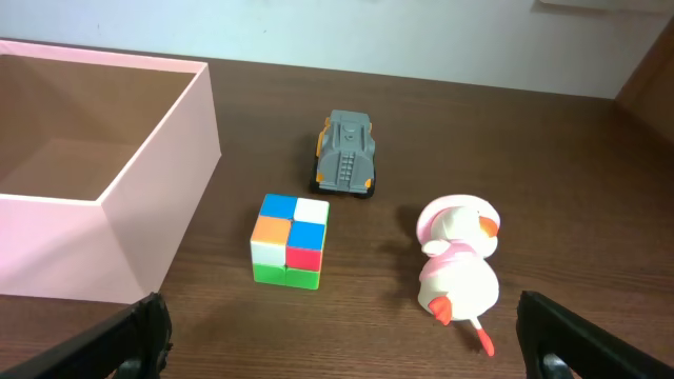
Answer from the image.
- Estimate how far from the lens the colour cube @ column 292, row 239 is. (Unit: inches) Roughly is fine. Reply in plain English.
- The distance between the lens and the colour cube @ column 292, row 239 is 9 in.
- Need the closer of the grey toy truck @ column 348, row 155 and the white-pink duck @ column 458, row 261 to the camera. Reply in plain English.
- Of the white-pink duck @ column 458, row 261 and the grey toy truck @ column 348, row 155, the one nearer the lens is the white-pink duck.
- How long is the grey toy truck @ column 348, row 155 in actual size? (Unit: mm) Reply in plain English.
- At its longest, the grey toy truck @ column 348, row 155 measures roughly 83 mm.
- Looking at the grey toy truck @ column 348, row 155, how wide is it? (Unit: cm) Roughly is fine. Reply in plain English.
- A gripper closing on the grey toy truck @ column 348, row 155 needs an opening of about 5 cm.
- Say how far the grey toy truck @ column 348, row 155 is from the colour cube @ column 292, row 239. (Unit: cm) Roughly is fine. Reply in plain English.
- The distance from the grey toy truck @ column 348, row 155 to the colour cube @ column 292, row 239 is 10 cm.
